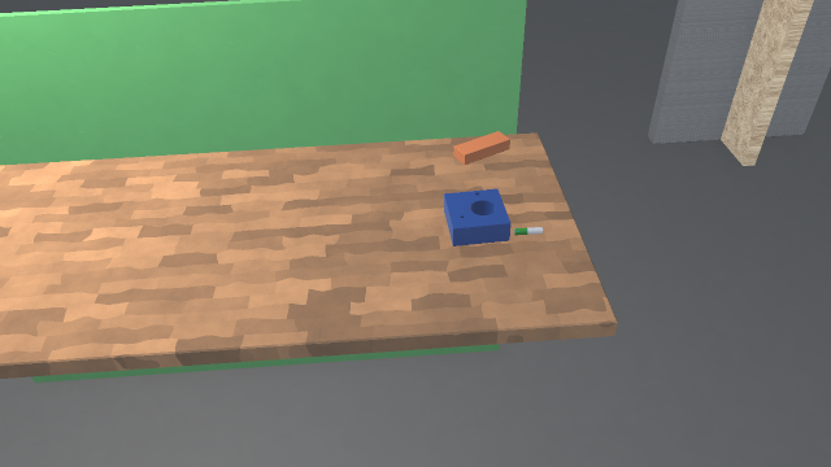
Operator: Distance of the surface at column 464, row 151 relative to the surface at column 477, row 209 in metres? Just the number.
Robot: 0.17
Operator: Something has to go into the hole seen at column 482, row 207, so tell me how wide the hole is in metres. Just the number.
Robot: 0.04
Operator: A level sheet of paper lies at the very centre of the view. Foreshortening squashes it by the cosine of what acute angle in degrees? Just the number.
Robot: 51
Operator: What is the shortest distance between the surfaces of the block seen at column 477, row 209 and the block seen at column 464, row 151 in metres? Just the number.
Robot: 0.13
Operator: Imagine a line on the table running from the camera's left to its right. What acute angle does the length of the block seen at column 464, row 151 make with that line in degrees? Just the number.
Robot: 30
